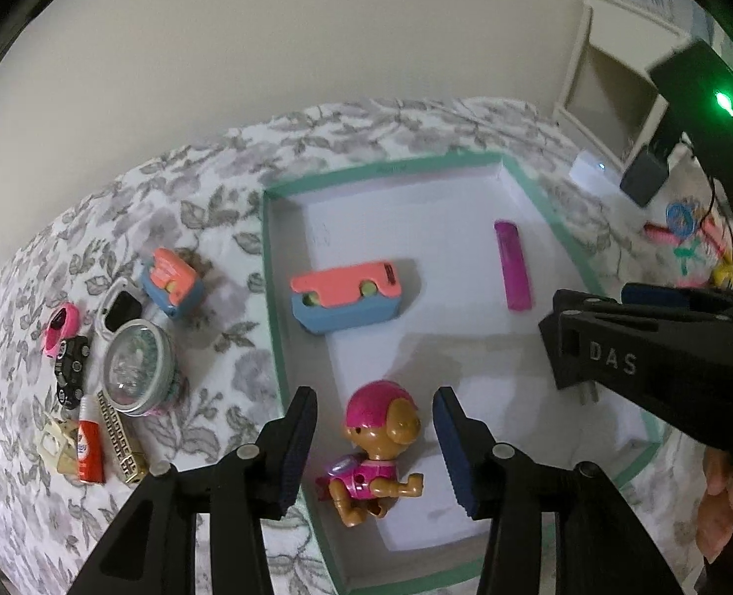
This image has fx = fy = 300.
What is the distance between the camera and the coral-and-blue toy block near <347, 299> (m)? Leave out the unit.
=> 0.188
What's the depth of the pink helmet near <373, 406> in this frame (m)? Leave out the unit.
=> 0.140
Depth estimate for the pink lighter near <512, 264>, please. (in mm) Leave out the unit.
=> 211
